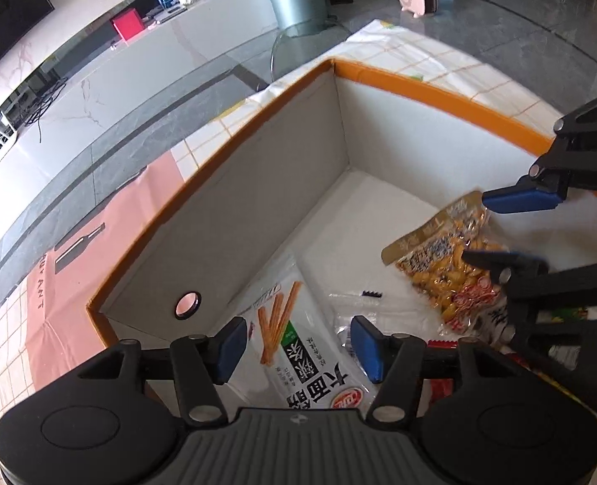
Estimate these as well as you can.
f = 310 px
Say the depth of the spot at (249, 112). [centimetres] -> 34.2 centimetres.
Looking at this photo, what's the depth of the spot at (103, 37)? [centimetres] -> 109.6 centimetres.
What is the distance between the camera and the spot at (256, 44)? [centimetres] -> 127.9 centimetres.
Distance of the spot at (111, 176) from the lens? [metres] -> 1.050 metres.
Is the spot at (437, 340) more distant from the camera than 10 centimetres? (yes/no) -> Yes.
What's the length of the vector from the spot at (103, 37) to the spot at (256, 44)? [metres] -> 0.809 metres.
